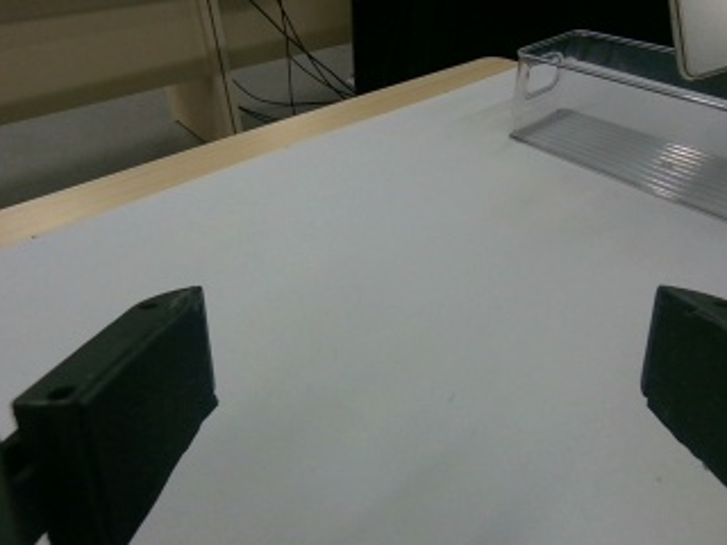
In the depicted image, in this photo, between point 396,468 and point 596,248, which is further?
point 596,248

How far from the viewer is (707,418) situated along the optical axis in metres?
0.082

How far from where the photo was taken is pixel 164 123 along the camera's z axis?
216.5 centimetres

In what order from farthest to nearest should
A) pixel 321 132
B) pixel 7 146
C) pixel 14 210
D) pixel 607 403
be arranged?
pixel 7 146
pixel 321 132
pixel 14 210
pixel 607 403

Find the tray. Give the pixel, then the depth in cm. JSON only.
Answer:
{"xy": [689, 160], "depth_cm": 36.4}

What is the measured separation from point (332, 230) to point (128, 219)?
0.146 meters

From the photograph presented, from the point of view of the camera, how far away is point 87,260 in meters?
0.319

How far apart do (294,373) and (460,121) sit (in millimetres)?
336

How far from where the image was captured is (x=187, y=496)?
19.7 cm

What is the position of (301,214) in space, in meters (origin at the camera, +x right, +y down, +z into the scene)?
(-0.044, -0.041, 0.355)

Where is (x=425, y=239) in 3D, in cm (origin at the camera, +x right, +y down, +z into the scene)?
(4.2, -2.2, 32.8)

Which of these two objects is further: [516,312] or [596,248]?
[596,248]

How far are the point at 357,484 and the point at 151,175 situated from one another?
1.144ft

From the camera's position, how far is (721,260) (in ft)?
1.002

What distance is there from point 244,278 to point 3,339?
0.126m

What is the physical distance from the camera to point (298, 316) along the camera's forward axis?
27.5cm

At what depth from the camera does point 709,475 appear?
196mm

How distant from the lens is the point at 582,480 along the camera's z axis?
7.70 inches
